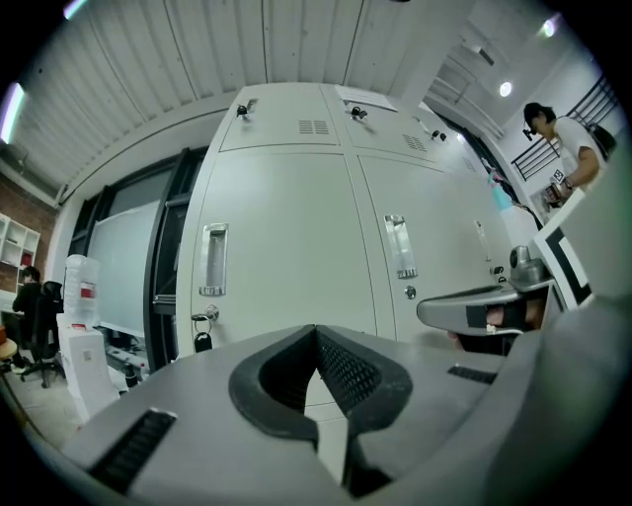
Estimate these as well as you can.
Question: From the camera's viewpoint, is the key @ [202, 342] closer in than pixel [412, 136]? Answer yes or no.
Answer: Yes

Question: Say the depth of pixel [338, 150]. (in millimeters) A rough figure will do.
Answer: About 268 mm

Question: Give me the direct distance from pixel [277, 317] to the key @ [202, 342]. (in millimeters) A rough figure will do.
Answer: About 94 mm

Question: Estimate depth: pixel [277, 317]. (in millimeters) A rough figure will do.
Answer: About 178 mm

